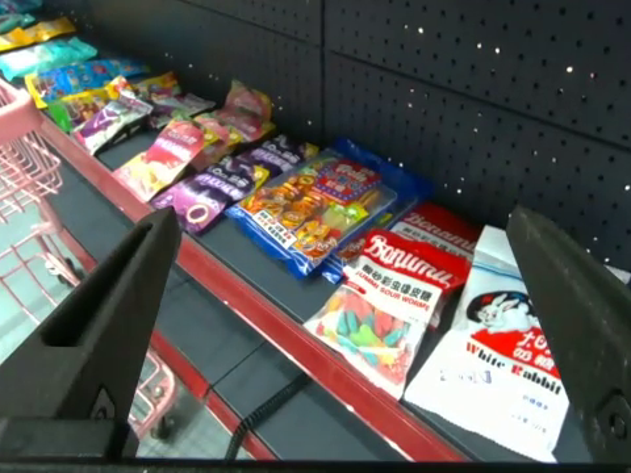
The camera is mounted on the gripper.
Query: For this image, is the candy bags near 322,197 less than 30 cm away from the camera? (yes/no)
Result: no
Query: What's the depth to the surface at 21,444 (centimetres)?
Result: about 6.2 cm
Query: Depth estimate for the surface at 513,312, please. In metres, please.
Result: about 0.433 m
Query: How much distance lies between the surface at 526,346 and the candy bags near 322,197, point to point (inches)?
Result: about 11.7 in
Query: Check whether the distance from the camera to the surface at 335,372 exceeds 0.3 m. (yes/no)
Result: yes
